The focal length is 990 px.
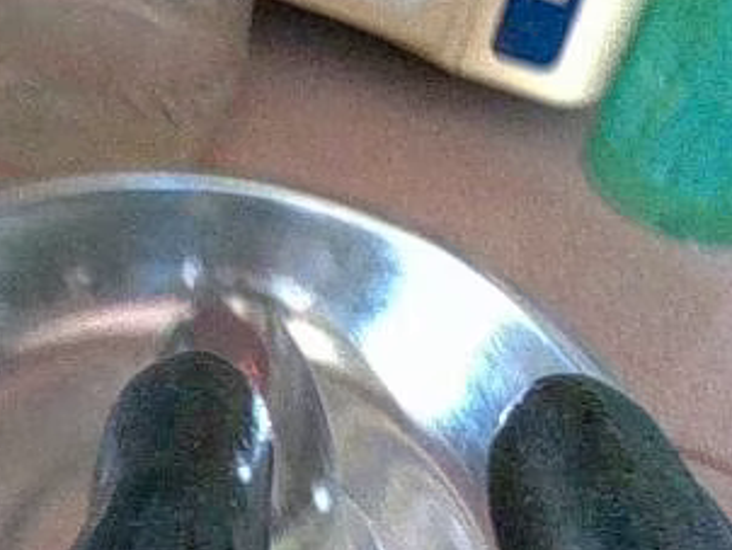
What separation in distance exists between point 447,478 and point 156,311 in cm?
7.1

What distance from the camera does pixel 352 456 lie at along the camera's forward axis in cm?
19.6

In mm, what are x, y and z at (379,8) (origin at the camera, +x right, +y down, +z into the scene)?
(3, -71, 270)

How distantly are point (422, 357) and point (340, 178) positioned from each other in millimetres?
73

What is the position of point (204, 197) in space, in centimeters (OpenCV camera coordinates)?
(-3.4, -1.6, 20.5)

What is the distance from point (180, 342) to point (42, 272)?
31 mm

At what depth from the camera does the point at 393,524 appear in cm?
18.8

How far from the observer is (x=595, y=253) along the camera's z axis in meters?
0.266

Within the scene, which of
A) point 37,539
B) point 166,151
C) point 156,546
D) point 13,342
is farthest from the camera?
point 166,151

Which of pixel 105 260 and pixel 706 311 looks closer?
pixel 105 260

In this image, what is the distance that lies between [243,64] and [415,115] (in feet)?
0.180

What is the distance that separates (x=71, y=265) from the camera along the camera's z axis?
19.9 centimetres

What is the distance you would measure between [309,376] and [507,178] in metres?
0.104

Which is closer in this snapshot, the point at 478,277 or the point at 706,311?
the point at 478,277

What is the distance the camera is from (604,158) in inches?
11.24

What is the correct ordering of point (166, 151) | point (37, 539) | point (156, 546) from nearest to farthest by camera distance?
1. point (156, 546)
2. point (37, 539)
3. point (166, 151)

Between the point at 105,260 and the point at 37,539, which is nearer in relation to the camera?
the point at 37,539

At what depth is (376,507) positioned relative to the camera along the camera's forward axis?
190mm

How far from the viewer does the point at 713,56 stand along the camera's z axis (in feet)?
0.821

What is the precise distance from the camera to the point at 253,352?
20.1 centimetres

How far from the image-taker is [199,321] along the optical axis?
0.205 metres

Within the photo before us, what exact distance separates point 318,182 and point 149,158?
44mm

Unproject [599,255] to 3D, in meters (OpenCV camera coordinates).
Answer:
(0.062, -0.005, 0.266)
